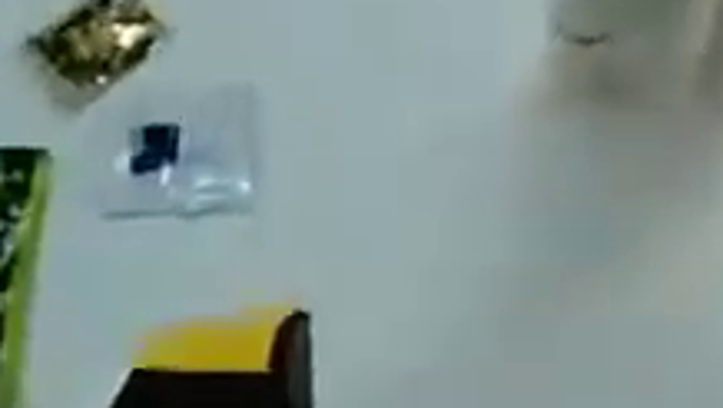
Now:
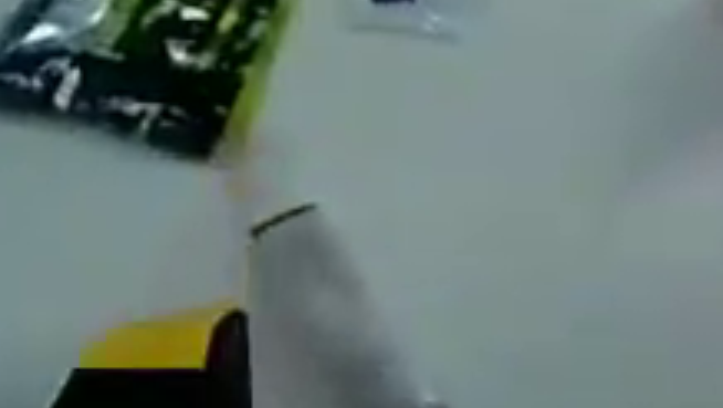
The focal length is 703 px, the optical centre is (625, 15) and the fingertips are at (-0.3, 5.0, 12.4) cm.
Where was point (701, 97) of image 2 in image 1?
[550, 232]
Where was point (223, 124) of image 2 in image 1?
out of view
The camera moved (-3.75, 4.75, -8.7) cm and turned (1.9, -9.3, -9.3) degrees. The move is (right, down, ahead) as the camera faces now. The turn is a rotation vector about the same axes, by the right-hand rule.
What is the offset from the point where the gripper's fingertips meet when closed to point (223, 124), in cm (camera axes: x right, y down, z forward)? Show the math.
Match in image 1: out of view, so can't triangulate
Depth ≈ 25.3 cm
Right of the camera ≈ -16.6 cm
Down from the camera ≈ 4.5 cm
From the fingertips = (right, down, depth) - fingertips = (-16.6, 4.5, 25.3) - (-0.3, 5.0, 12.4) = (-16.3, -0.5, 12.9) cm
Would the fingertips close on that exact spot? no
